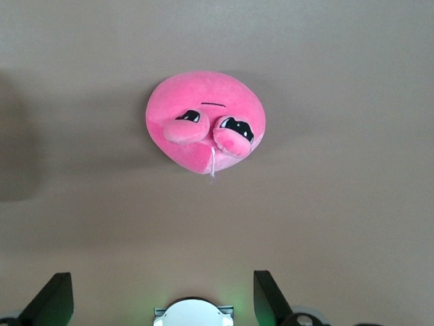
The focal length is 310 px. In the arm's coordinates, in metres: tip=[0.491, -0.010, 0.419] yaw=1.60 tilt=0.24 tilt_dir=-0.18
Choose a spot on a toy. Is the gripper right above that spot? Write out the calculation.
Toy: pixel (205, 123)
Spot straight below the gripper: (182, 146)
Offset right in the image ≈ 0.029 m
Offset up in the image ≈ 0.026 m
Image right, in the arm's axes = (cos(yaw), sin(yaw)) = (cos(1.60), sin(1.60)) = (-0.029, 1.000)
Image up, in the arm's axes = (-sin(yaw), cos(yaw)) = (-1.000, -0.029)
Move = offset right × image right + offset up × image up = 0.029 × (-0.029, 1.000) + 0.026 × (-1.000, -0.029) = (-0.027, 0.028) m
Goal = tip + move = (0.491, -0.010) + (-0.027, 0.028) = (0.464, 0.018) m
Length of the move = √((-0.027)² + 0.028²) = 0.039 m
Lined up (within 0.02 m)? 0.039 ≥ 0.02, so no
